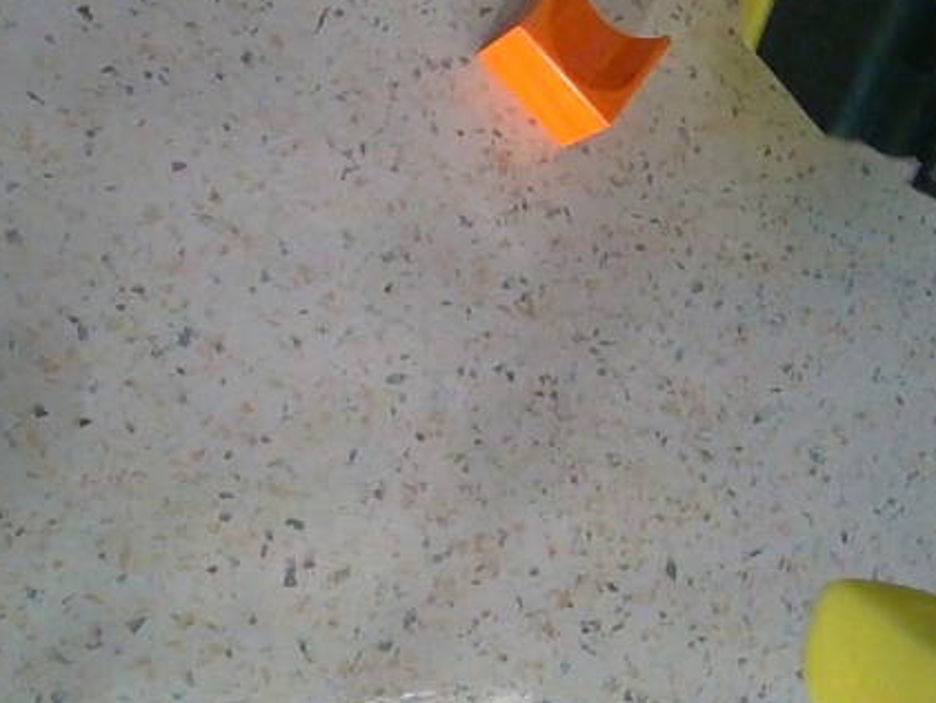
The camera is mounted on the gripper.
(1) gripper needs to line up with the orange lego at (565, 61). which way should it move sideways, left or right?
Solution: Right.
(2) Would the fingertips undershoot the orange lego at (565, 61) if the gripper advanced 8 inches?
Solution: Nope.
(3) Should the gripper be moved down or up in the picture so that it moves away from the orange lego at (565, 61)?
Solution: Down.
